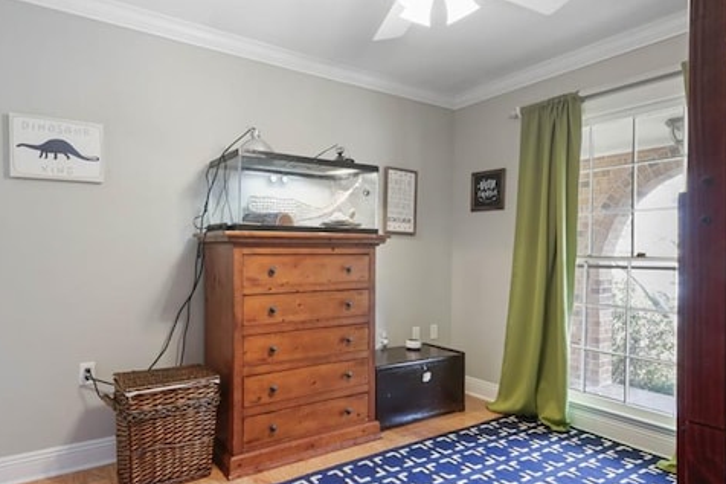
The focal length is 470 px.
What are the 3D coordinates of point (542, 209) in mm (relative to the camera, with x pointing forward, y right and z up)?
(2967, 1090, 188)

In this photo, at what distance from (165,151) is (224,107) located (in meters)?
0.44

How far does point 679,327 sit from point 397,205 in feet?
8.93

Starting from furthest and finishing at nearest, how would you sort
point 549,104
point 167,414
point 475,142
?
point 475,142
point 549,104
point 167,414

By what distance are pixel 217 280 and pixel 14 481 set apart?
1276 mm

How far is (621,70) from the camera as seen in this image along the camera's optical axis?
2814 millimetres

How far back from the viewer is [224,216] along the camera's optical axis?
2.61 meters

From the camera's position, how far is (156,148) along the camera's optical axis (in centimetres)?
242

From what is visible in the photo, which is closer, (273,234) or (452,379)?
(273,234)

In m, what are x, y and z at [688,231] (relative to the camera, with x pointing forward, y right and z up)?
(0.80, 0.52, 0.01)

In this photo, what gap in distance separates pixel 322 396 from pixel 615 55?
2522 mm

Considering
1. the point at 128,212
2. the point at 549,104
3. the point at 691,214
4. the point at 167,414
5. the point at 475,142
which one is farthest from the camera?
the point at 475,142

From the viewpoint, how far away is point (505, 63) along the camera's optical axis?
3154mm

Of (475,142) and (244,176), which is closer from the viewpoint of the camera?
(244,176)

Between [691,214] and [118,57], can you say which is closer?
[691,214]

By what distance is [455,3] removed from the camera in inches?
72.9

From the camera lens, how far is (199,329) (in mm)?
2509

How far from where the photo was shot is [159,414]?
1938 millimetres

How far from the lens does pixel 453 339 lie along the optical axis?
3.67m

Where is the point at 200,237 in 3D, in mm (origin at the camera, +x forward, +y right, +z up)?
(2480, -887, 22)

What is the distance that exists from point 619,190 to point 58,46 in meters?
3.08

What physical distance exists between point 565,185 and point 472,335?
127 cm

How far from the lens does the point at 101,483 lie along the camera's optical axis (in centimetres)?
198
